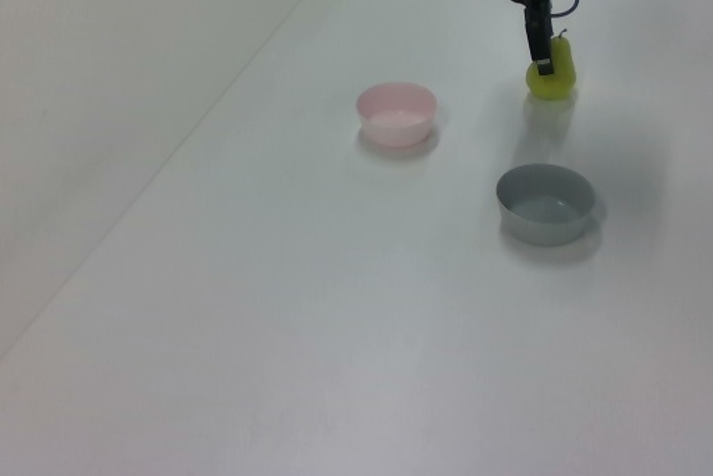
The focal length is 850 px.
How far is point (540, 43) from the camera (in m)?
1.157
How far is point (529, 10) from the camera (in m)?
1.164
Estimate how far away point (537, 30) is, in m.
1.146
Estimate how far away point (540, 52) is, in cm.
117.6
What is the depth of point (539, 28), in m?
1.145
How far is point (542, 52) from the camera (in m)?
1.174
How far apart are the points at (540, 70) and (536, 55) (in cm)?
4.8
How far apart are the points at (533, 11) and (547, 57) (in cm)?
6.6
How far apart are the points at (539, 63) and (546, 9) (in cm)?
7.6
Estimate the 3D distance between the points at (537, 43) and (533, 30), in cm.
2.2
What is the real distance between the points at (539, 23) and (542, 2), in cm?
3.2
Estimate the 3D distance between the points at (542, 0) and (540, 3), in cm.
0.5
